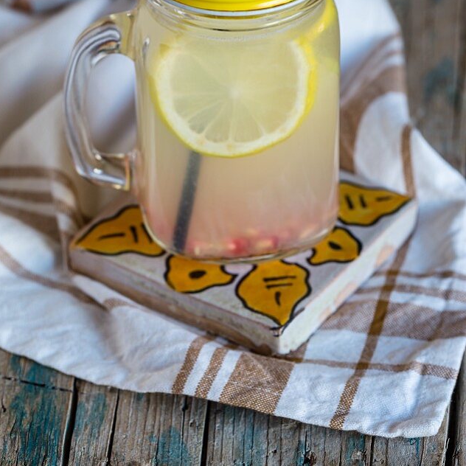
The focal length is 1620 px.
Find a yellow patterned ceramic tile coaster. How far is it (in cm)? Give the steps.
Pixel: (249, 287)
Opposite edges: (74, 270), (408, 236)
Size in the image = sqrt((408 - 74)^2 + (270 - 236)^2) = 336 px
Real size: about 12.9 cm
Depth = focal length * real size / size in the image = 1620 * 12.9 / 336 = 62.2 cm
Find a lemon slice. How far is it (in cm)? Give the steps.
Pixel: (233, 94)
Opposite edges: (153, 95), (313, 91)
Size in the image = sqrt((313 - 153)^2 + (95 - 91)^2) = 160 px
Real size: about 5.7 cm
Depth = focal length * real size / size in the image = 1620 * 5.7 / 160 = 57.7 cm
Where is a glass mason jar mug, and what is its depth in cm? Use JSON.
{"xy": [225, 77], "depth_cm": 57.7}
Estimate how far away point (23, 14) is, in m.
0.80
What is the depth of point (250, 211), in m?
0.61
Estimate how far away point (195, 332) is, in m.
0.62
